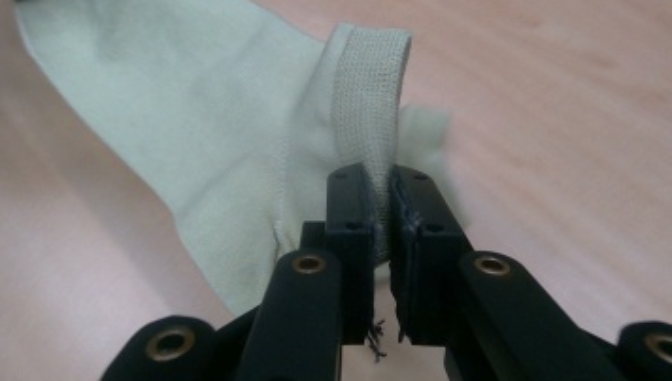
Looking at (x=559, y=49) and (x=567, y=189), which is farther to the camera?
(x=559, y=49)

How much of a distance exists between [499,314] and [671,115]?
0.813 feet

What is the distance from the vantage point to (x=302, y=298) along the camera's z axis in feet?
0.20

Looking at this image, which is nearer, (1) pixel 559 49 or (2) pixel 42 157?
(2) pixel 42 157

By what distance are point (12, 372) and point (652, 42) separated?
0.39 metres

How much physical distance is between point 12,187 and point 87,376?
110 millimetres

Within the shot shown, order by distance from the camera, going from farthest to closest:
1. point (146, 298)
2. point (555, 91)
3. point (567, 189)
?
point (555, 91) → point (567, 189) → point (146, 298)

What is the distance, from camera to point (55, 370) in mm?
180

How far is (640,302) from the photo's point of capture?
0.19 meters

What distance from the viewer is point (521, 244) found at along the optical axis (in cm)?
20.2

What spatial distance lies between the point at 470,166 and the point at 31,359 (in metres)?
0.23

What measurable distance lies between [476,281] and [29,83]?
0.932ft

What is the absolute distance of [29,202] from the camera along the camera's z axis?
0.21 m

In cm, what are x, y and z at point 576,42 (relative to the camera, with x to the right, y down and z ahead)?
(15.1, -9.3, 25.3)

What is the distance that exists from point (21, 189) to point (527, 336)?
0.25 m

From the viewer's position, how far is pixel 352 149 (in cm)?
10.7

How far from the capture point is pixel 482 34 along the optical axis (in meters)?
0.26

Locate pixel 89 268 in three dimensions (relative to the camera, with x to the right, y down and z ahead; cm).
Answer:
(-11.9, 3.8, 19.8)

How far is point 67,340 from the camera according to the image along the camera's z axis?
185mm

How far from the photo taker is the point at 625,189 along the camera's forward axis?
0.21m

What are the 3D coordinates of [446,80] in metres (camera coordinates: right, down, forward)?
(0.066, -0.066, 0.242)

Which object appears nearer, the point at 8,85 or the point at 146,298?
the point at 146,298

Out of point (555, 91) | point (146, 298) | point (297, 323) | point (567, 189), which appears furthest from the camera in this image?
point (555, 91)
